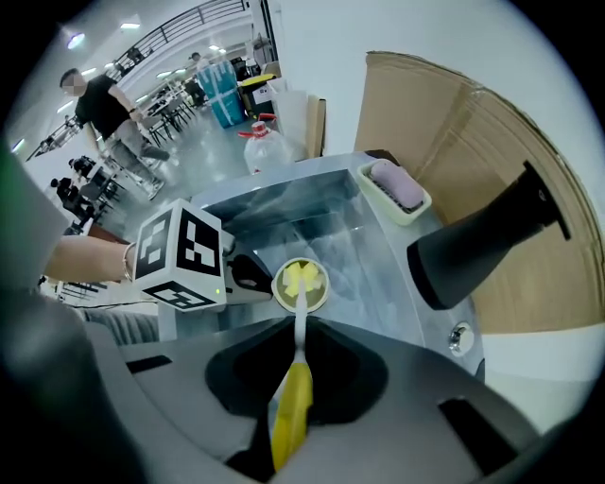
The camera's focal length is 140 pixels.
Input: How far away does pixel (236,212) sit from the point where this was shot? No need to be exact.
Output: 0.28 m
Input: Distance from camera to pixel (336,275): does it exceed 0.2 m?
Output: yes
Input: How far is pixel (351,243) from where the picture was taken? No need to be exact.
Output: 0.33 m
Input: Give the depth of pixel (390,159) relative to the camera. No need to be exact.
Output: 0.25 m
